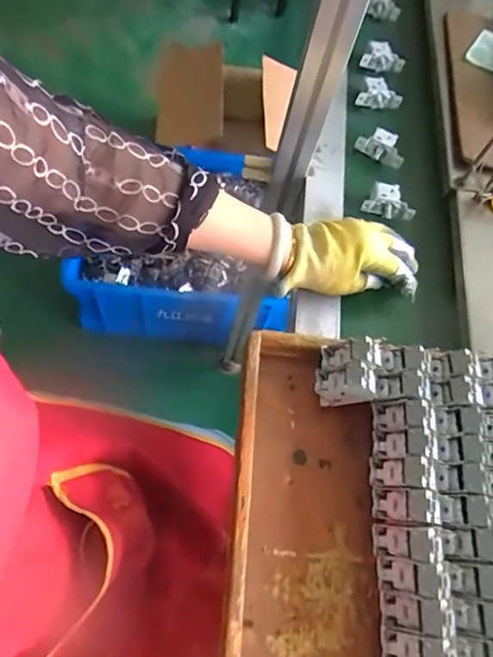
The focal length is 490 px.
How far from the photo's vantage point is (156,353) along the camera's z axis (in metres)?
1.252

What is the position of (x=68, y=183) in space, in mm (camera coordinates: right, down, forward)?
(-136, -111, 374)

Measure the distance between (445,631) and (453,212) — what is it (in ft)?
1.601

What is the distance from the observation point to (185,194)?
438 mm

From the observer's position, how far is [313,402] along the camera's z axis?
449 millimetres

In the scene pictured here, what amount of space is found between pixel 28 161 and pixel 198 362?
3.138 feet

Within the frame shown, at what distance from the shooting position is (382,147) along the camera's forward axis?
0.659m

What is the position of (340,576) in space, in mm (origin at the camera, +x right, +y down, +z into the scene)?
(76, 200, 395)

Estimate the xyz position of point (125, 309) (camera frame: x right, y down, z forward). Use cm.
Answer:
(-28.6, -4.4, 115.4)

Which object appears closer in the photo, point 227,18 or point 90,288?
point 90,288

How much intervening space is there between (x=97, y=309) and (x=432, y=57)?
2.740 ft

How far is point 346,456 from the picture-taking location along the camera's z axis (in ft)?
1.422

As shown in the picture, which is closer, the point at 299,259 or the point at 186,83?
the point at 299,259

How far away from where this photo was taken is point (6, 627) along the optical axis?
0.342 m

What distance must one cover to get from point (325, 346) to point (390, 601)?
0.206 meters

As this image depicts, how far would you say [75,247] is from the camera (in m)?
0.442

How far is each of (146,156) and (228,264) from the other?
2.408 feet

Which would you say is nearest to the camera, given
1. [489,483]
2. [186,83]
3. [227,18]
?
[489,483]

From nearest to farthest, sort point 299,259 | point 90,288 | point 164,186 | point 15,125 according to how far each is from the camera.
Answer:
point 15,125 → point 164,186 → point 299,259 → point 90,288

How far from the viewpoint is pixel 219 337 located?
1.170 m

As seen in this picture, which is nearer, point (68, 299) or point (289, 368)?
point (289, 368)

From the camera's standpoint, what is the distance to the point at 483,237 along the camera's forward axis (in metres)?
0.647

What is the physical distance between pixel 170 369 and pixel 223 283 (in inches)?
10.89
